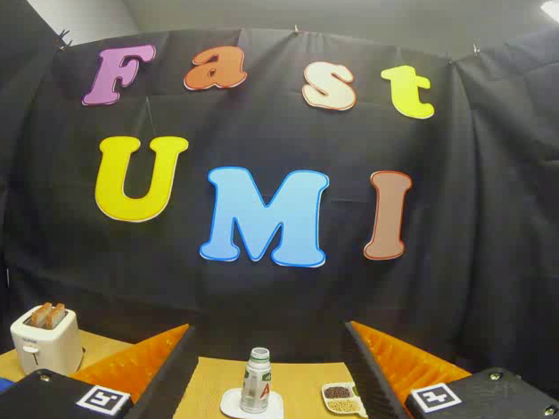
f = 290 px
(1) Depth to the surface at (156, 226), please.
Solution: Maybe 31.1 in.
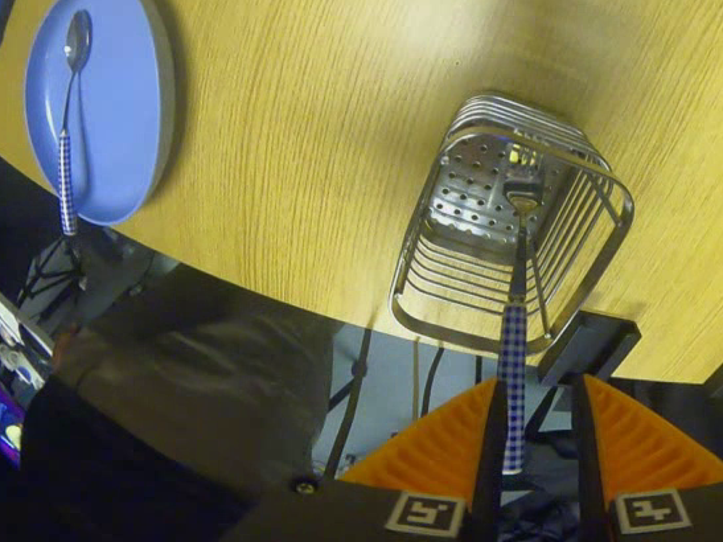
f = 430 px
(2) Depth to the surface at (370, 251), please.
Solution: Maybe 11.7 in.
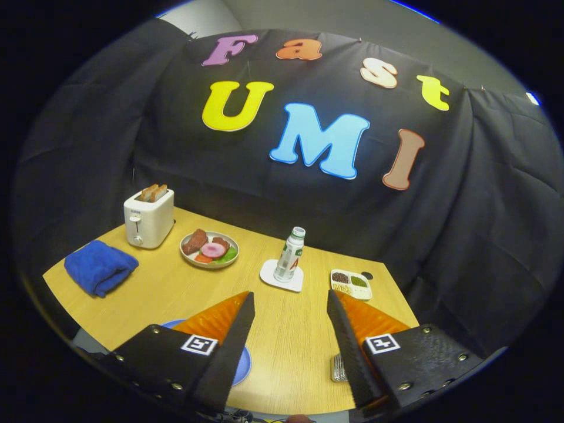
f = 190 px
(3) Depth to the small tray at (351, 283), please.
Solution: Maybe 24.0 in.
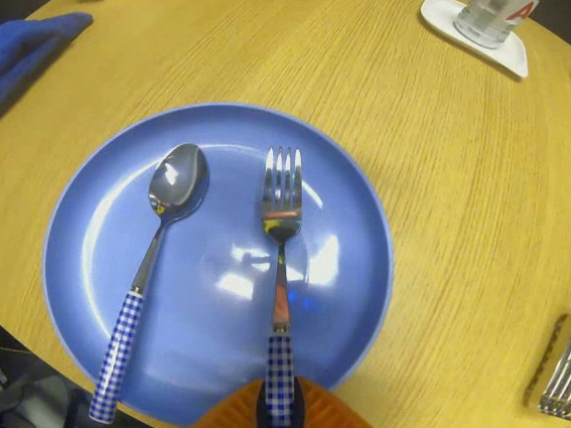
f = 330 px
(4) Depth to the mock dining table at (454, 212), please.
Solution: Maybe 8.2 in.
